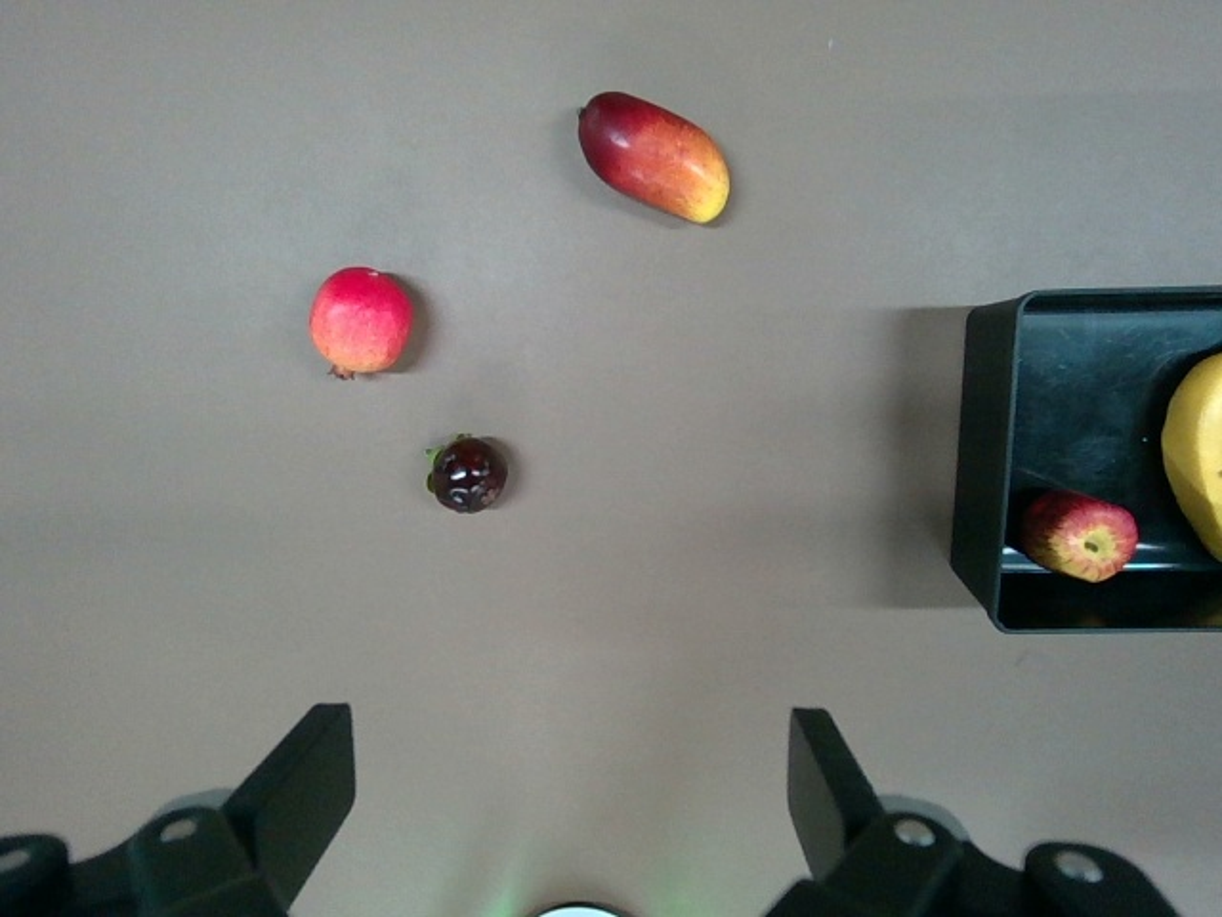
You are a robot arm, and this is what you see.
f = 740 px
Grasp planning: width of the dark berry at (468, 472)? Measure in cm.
5.8
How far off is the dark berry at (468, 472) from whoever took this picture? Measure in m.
0.578
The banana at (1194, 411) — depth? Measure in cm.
55.9
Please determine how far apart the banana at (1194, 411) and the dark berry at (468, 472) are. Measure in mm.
558
